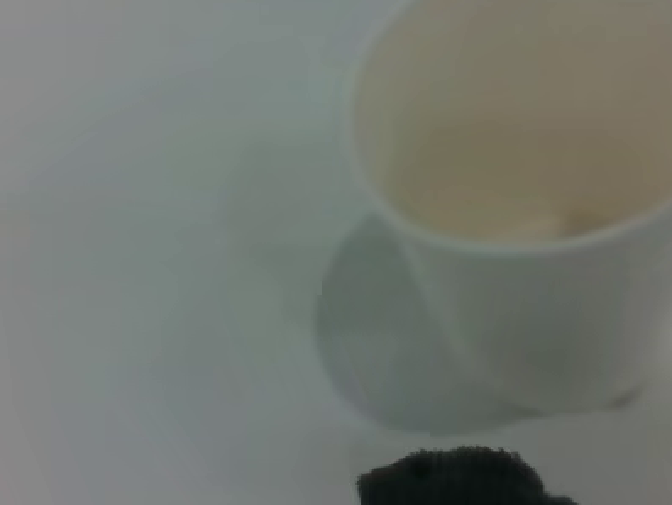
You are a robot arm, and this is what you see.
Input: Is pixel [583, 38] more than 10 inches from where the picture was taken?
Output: no
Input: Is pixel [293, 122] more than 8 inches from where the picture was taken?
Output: yes
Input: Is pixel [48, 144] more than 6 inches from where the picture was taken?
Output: yes
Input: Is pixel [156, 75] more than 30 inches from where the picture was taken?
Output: no
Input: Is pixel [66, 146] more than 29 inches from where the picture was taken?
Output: no
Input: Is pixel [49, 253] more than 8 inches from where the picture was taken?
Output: yes
